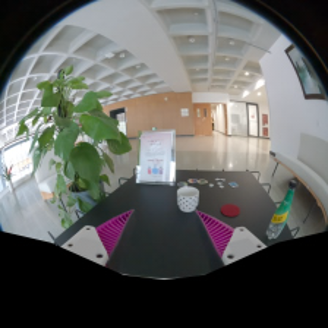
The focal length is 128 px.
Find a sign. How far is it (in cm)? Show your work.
Location: (157, 155)
Opposite edges: (139, 158), (175, 158)
Size in the image = 175 − 139 = 36 px
True size ≈ 22.1 cm
Distance from the camera = focal length × true size / size in the image = 128 × 22.1 / 36 = 78.6 cm
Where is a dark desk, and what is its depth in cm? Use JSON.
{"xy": [154, 242], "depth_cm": 35.0}
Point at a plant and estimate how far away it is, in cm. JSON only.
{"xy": [73, 139], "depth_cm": 43.8}
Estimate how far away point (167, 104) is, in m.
6.827
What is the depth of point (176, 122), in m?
6.985
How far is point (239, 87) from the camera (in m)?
4.986
